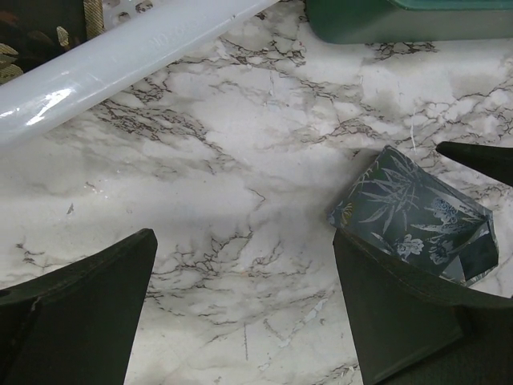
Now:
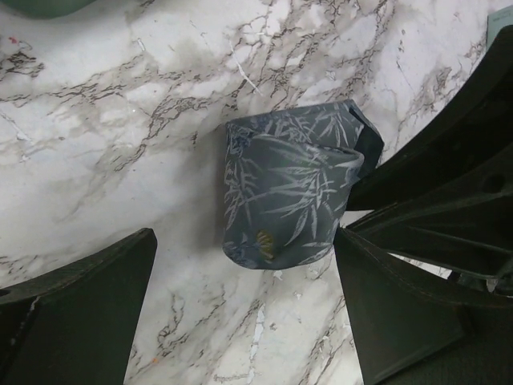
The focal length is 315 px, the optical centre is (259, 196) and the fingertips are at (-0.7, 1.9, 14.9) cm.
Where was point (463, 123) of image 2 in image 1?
out of view
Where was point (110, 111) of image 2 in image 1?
[320, 106]
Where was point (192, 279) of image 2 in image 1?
[296, 241]
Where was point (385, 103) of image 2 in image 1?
[511, 224]
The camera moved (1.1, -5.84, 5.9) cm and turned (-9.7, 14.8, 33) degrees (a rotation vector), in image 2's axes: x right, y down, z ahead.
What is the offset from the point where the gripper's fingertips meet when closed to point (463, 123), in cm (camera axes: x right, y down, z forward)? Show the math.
Match in image 1: out of view, so can't triangulate
Estimated depth ~ 15.0 cm
Right of the camera ~ 9.9 cm
Down from the camera ~ -3.5 cm
From the fingertips = (right, down, depth) - fingertips = (9.9, -3.5, 15.0) - (-0.7, 1.9, 14.9) = (10.6, -5.4, 0.1) cm
Between the fingers? no
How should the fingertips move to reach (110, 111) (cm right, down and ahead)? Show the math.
Match in image 1: (320, 106)
Lens distortion: small
Corrected for the turn = (320, 106) rotated by (9.7, -14.8, -33) degrees = (164, 50)
Disparity in y = 50 - 111 = -61 px
Pixels from centre = 50 - 196 = -146 px
Depth = (focal length * move down - pixels from centre * move ahead) / disparity = (315 * (-5.84) - (-146) * 5.9) / (-61) = (-1839.6 - (-861.4)) / (-61) = -978.2 / (-61) = 16.0 cm
Right of the camera = (x - centre x) * depth / focal length = (110 - 259) * 16.0 / 315 = -7.6 cm
Down from the camera = (y - centre y) * depth / focal length = (111 - 196) * 16.0 / 315 = -4.3 cm
From the fingertips = (right, down, depth) - fingertips = (-7.6, -4.3, 16.0) - (-0.7, 1.9, 14.9) = (-6.9, -6.2, 1.1) cm
Between the fingers? no
